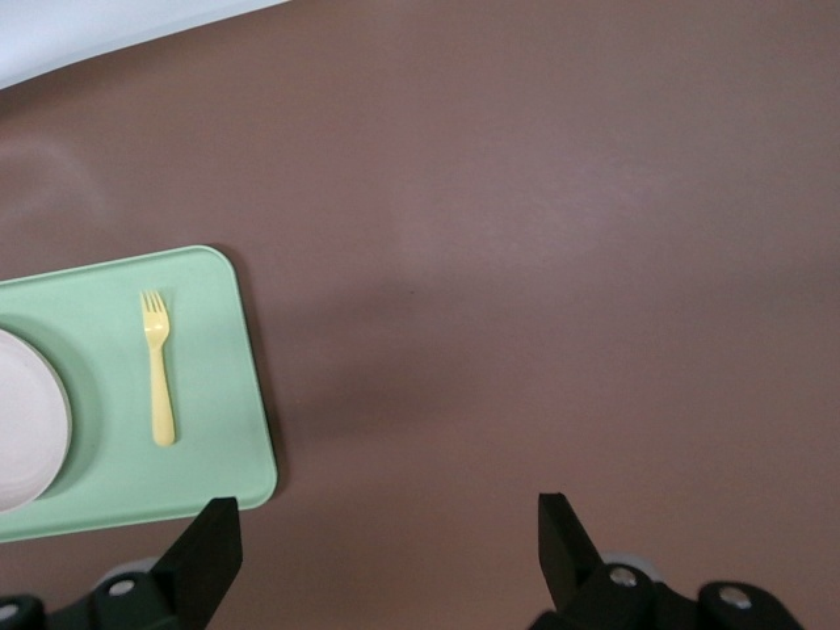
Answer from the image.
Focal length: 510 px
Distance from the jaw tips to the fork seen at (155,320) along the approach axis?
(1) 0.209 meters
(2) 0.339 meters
2
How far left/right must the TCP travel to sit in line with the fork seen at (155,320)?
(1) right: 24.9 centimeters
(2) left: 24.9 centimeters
2
